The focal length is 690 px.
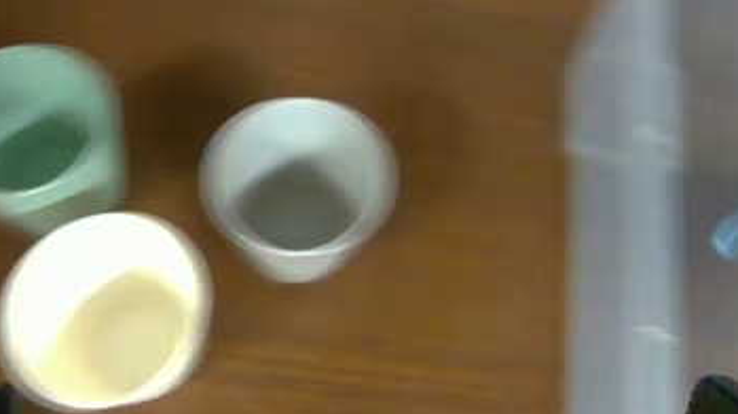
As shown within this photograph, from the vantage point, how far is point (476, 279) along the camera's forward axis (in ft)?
1.267

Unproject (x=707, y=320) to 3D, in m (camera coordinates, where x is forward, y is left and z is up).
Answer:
(0.389, -0.190, -0.063)

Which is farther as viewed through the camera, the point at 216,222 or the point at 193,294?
the point at 216,222

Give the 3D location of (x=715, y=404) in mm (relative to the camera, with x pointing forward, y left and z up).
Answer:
(90, -45, -25)

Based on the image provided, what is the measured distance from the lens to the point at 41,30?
415 mm

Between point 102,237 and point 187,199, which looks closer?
point 102,237

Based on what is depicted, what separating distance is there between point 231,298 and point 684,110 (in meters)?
0.307

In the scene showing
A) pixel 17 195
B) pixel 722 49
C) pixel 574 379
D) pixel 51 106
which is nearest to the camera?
pixel 17 195

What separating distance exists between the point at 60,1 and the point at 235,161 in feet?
0.652

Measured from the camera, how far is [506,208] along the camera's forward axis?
0.405m

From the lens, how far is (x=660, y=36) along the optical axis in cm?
29.3

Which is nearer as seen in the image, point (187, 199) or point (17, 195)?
point (17, 195)

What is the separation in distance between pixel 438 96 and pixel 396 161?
0.180ft

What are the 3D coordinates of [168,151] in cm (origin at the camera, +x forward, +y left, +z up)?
(39.4, 11.6, 3.3)

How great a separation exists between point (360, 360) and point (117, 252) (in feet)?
0.441

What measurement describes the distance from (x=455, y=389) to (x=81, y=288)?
0.193 m

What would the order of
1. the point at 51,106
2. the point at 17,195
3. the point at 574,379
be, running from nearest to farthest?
the point at 17,195, the point at 51,106, the point at 574,379

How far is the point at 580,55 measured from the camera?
0.433 metres

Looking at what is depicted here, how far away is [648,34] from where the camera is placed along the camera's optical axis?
0.966ft

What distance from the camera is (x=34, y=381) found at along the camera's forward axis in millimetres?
260

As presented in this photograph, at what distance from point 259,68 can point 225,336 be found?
166mm

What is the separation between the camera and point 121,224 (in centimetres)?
29.1

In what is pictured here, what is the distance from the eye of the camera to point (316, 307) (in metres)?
0.370
